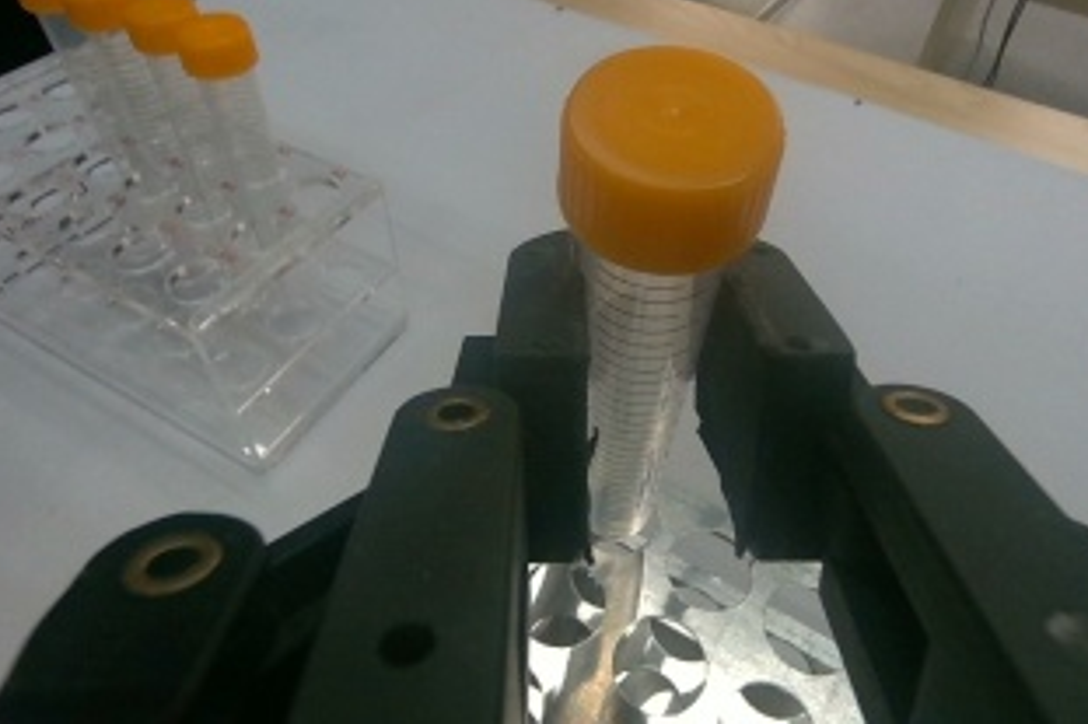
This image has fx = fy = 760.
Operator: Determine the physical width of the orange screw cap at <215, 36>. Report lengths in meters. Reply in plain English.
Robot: The estimated width of the orange screw cap at <215, 36> is 0.020 meters.
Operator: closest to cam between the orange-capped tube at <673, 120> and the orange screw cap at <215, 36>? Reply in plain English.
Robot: Weighing the orange-capped tube at <673, 120> against the orange screw cap at <215, 36> for camera distance, the nearer is the orange-capped tube.
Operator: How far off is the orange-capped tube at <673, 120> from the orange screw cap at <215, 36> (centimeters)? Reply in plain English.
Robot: distance from the orange screw cap at <215, 36> to the orange-capped tube at <673, 120> is roughly 19.2 centimeters
